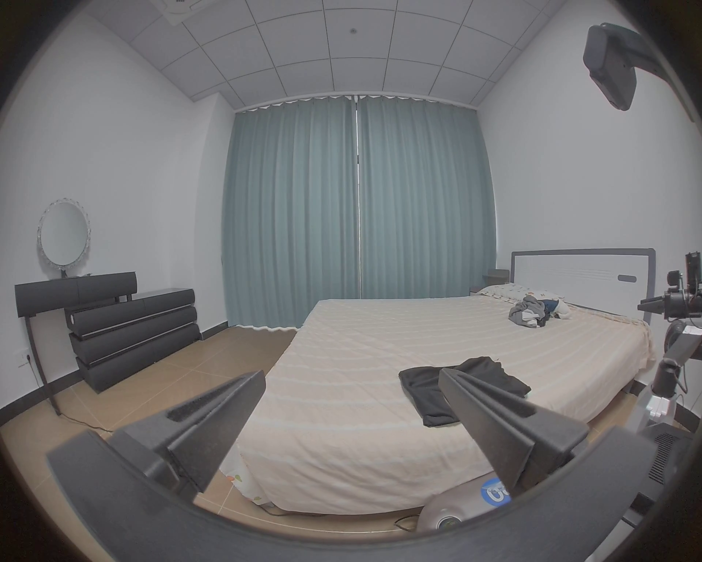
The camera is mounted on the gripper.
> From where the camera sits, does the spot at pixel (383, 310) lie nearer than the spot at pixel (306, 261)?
Yes
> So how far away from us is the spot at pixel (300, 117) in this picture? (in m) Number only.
1.84
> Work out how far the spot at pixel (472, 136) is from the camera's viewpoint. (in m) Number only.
1.79
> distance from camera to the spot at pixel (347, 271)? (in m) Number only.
2.01
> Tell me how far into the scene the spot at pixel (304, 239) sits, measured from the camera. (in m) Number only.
1.98
